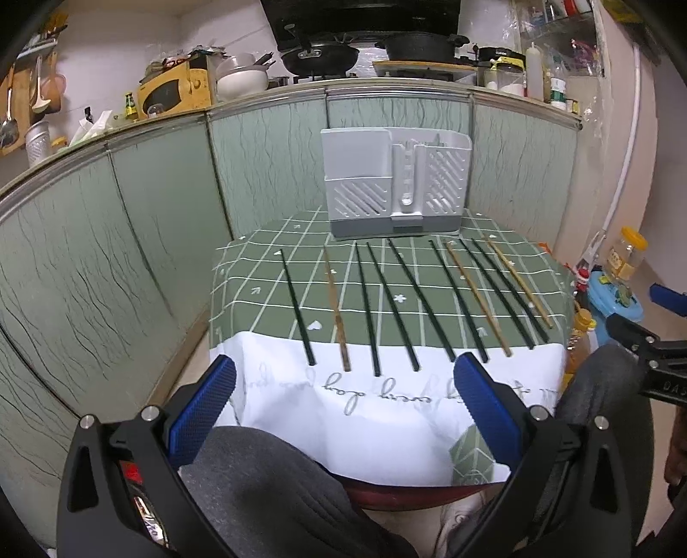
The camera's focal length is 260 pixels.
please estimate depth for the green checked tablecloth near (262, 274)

Maybe 383 millimeters.

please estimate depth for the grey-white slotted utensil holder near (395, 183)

Maybe 395 millimeters.

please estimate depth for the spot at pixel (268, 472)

Maybe 150 millimeters.

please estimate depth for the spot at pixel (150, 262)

Maybe 608 millimeters.

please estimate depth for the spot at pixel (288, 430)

Maybe 224 millimeters.

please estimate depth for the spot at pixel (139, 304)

Maybe 572 millimeters.

